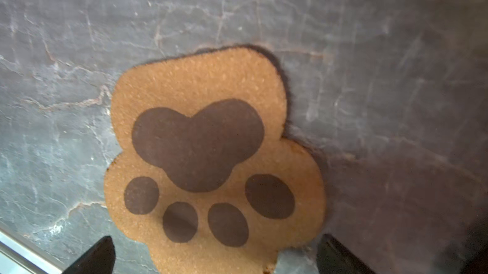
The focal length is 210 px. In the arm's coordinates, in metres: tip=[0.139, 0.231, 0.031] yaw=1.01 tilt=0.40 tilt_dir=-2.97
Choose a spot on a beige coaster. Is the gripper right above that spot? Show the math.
Beige coaster: at (214, 189)
Spot straight below the gripper: (220, 224)
Error right in the picture ≈ -0.003 m
Error up in the picture ≈ 0.018 m
Picture right, in the arm's axes = (cos(yaw), sin(yaw)) = (cos(1.01), sin(1.01)) = (0.532, 0.847)
Picture up, in the arm's axes = (-sin(yaw), cos(yaw)) = (-0.847, 0.532)
Move = error right × picture right + error up × picture up = -0.003 × (0.532, 0.847) + 0.018 × (-0.847, 0.532) = (-0.017, 0.007) m
Goal = tip + move = (0.139, 0.231) + (-0.017, 0.007) = (0.122, 0.238) m
Length of the move = √((-0.017)² + 0.007²) = 0.018 m
Lined up (within 0.02 m)? 0.018 < 0.02, so yes
